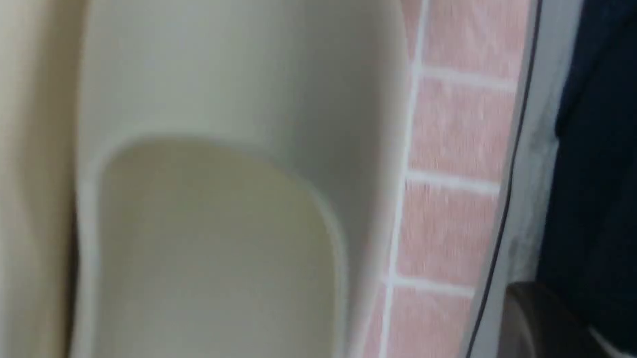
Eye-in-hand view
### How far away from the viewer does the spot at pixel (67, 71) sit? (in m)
Approximately 0.209 metres

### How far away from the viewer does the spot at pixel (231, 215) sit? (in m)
Approximately 0.220 metres

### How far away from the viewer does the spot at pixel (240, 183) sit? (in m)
Approximately 0.221 metres

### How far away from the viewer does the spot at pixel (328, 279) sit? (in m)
Approximately 0.192 metres

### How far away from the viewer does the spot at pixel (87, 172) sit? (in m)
Approximately 0.177 metres

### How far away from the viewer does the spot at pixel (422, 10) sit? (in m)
Approximately 0.253 metres

